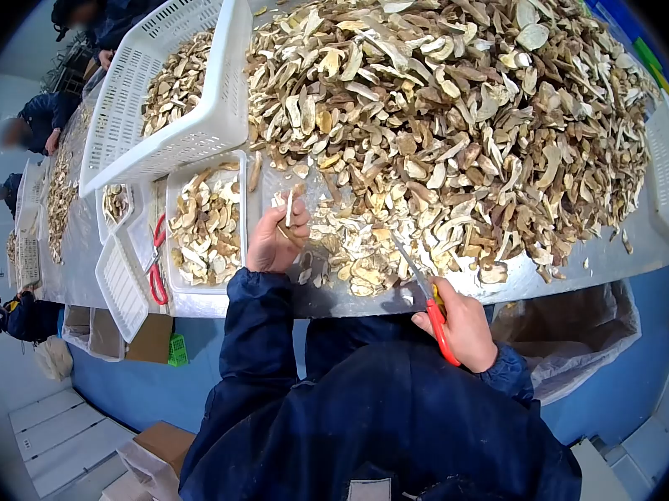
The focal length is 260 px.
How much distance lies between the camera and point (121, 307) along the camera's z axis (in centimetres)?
56.4

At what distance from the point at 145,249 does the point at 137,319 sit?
0.208m

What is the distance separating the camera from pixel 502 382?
24.6cm

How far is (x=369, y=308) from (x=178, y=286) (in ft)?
1.290

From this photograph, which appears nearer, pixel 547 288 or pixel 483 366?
pixel 483 366

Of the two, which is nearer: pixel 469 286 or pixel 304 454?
pixel 304 454

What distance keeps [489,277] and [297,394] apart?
334mm

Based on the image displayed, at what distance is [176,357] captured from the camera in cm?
137.0

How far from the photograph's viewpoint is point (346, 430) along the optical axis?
7.32 inches

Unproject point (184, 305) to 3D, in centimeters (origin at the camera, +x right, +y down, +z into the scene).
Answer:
(-33.9, 12.1, 50.1)

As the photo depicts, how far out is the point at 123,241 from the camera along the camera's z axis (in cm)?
53.8

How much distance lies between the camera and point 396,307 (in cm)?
40.3

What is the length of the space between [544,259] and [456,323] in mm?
234

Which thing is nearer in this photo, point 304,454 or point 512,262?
point 304,454

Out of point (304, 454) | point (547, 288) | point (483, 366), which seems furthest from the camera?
point (547, 288)

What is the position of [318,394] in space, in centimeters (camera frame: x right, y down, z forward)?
(-1.6, 14.6, 23.2)

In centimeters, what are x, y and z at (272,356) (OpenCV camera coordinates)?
(-9.1, 15.6, 34.9)

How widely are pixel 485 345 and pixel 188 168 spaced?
1.969ft

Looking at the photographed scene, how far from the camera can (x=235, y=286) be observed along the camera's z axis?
339 mm

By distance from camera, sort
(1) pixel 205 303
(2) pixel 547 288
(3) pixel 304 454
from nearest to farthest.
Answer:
(3) pixel 304 454, (2) pixel 547 288, (1) pixel 205 303

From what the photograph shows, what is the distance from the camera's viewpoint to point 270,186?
441 mm

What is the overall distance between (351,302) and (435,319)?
167 mm

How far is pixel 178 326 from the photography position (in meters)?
1.419
